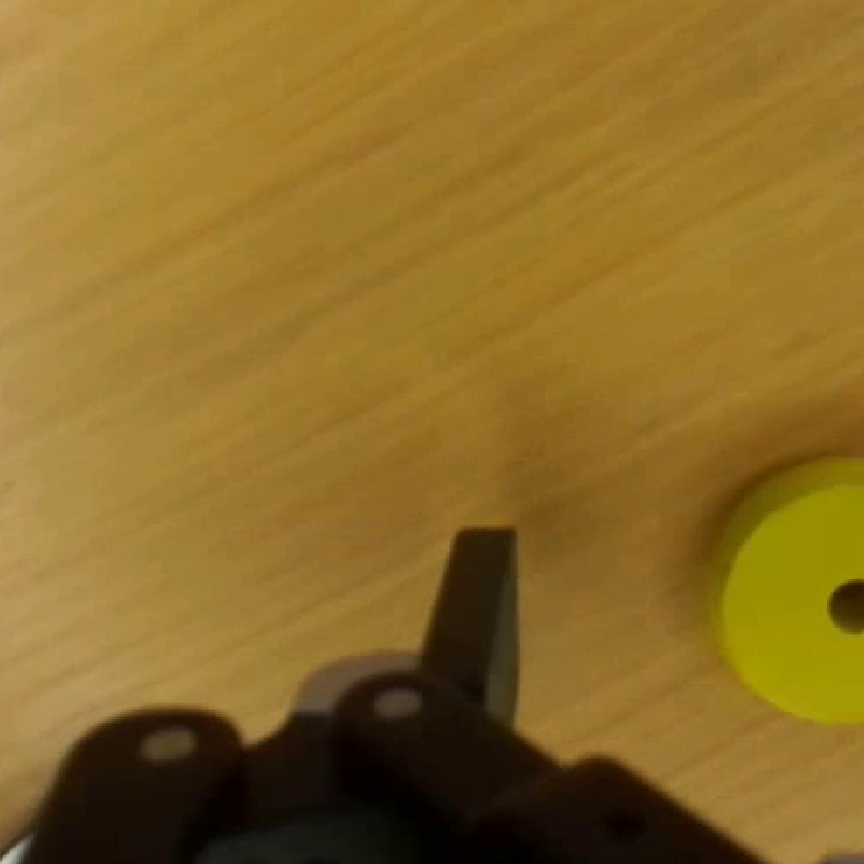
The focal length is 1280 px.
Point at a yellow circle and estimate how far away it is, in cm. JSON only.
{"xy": [847, 589], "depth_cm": 16.7}
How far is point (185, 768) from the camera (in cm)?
10.4
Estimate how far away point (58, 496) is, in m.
0.165
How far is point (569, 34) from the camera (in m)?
0.151
